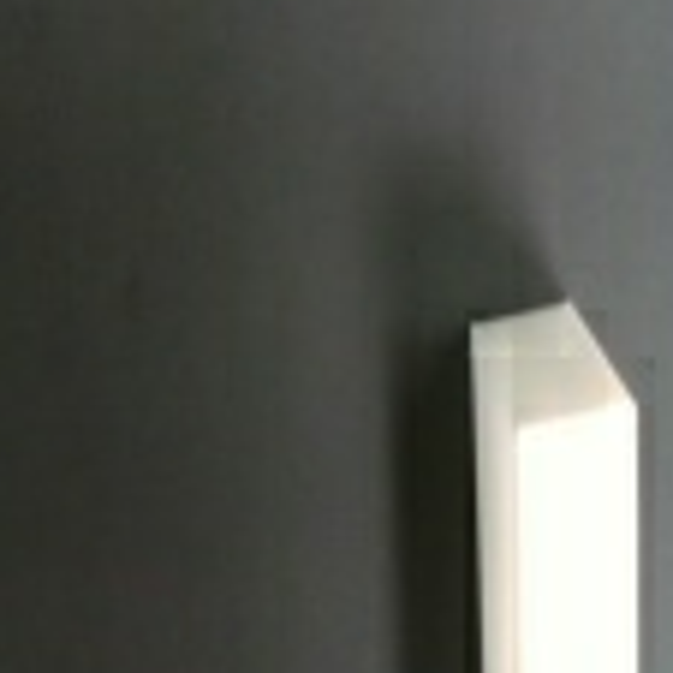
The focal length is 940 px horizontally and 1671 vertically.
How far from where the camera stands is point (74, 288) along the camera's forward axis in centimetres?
17.9

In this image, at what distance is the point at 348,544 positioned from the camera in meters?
0.197

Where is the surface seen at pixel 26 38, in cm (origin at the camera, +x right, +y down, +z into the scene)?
(-5.7, -3.1, 16.9)

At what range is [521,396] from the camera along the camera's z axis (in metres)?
0.171

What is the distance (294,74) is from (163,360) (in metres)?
0.041

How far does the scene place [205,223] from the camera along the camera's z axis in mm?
180

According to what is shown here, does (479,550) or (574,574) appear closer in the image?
(574,574)

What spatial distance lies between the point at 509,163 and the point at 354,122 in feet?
0.102

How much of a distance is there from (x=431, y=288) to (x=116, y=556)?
0.232 ft

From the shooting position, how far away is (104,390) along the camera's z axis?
0.602ft

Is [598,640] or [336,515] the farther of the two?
[336,515]

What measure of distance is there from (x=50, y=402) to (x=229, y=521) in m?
0.038

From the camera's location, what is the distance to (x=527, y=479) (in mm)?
164

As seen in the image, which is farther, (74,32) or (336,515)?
(336,515)

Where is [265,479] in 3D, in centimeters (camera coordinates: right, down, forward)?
(-1.5, 1.6, 19.2)

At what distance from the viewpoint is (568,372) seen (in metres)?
0.174

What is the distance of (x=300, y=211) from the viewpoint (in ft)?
0.597

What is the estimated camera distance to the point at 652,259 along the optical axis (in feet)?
0.635

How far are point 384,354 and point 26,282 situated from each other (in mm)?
70

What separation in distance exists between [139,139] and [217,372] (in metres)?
0.030

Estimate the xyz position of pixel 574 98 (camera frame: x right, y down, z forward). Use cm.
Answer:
(4.6, -2.6, 18.5)
